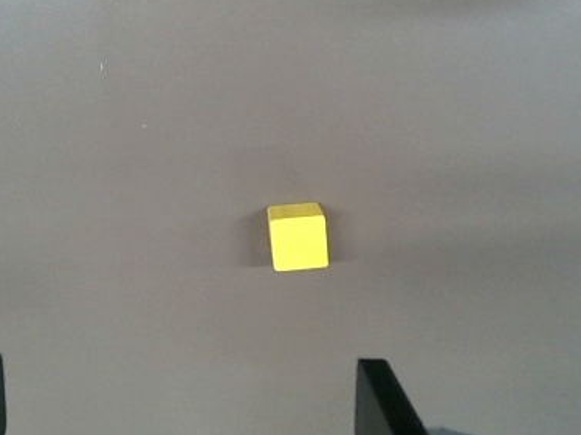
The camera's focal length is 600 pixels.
[request] Say whether the arm needs to shift left or right to align with the yellow block at pixel <299, 237>.
[reply] right
[request] From the fingertips, how far forward (along the gripper axis) is the yellow block at pixel <299, 237>?
[reply] 369mm
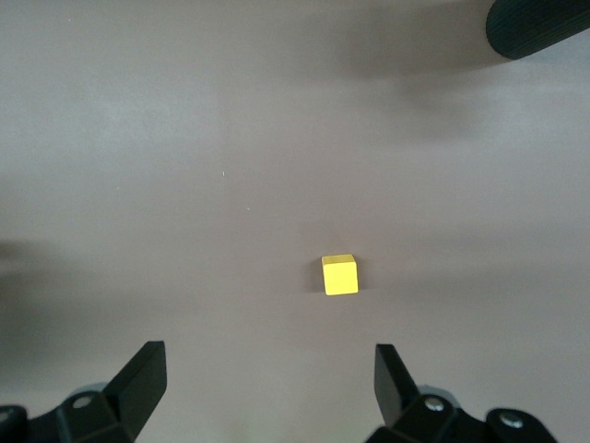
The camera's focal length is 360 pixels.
[request] Say whether the arm needs to shift left or right to align with the yellow block at pixel <341, 281>.
[reply] right
[request] From the fingertips, how far forward (along the gripper axis) is the yellow block at pixel <341, 281>?
[reply] 370mm
